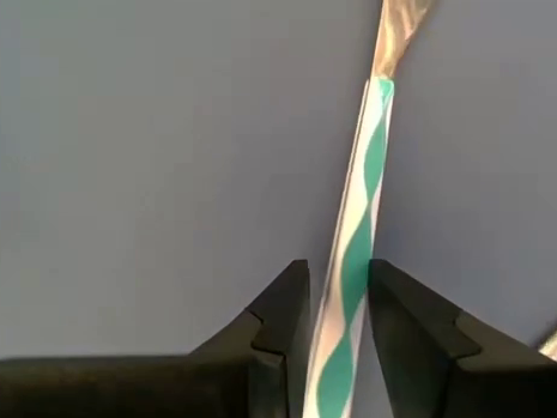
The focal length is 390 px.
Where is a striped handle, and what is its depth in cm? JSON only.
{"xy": [340, 313], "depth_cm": 11.1}
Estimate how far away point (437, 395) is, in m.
0.062
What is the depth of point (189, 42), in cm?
10.6
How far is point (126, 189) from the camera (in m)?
0.113
